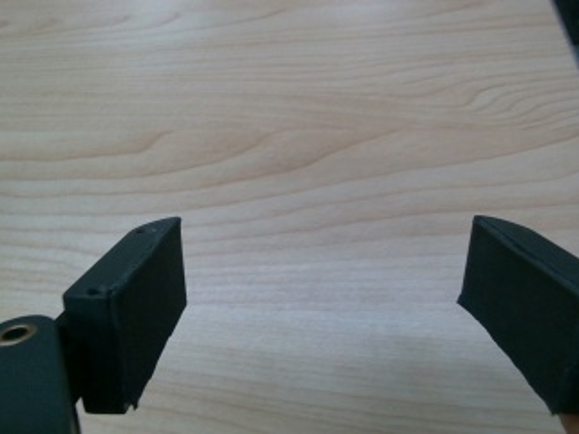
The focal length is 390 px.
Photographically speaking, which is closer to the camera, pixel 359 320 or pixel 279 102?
pixel 359 320

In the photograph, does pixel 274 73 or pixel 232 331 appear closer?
pixel 232 331

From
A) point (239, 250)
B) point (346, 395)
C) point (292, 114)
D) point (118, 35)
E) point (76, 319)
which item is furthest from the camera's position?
point (118, 35)

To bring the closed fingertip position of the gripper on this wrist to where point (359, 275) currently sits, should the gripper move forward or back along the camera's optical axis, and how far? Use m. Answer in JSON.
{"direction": "forward", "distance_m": 0.036}

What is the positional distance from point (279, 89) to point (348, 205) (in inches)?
3.02

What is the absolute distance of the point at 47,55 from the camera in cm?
23.5

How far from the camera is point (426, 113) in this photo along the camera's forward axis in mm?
184

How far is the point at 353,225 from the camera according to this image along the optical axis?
0.159 m

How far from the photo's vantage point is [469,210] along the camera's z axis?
0.157m

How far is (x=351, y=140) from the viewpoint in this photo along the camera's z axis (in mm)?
180

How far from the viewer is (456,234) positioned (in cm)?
15.3

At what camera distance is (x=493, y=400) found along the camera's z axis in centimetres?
12.4

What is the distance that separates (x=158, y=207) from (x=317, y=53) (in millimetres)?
118

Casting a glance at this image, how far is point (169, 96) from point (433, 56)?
0.456 ft

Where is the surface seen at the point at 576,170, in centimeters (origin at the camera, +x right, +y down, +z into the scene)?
(11.9, -1.9, 16.1)

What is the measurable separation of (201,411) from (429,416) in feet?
0.242

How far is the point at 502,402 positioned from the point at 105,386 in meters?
0.117

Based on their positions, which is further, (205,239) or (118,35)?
(118,35)

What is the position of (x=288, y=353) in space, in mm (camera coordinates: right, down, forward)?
(0, 48, 137)

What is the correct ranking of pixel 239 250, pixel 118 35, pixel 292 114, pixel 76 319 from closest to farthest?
pixel 76 319 < pixel 239 250 < pixel 292 114 < pixel 118 35

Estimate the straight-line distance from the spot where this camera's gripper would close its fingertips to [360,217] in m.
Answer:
0.052

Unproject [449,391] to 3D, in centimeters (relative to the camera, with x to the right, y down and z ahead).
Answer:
(5.2, 5.6, 12.6)

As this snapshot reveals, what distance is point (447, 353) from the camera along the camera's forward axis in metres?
0.132

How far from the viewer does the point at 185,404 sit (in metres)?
0.132

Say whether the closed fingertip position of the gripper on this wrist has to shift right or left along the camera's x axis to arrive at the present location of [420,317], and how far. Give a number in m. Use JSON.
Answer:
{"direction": "right", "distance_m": 0.037}

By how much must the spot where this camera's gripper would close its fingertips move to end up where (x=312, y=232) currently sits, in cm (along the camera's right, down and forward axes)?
(0.0, 0.0, 4.7)

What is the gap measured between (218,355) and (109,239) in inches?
2.76
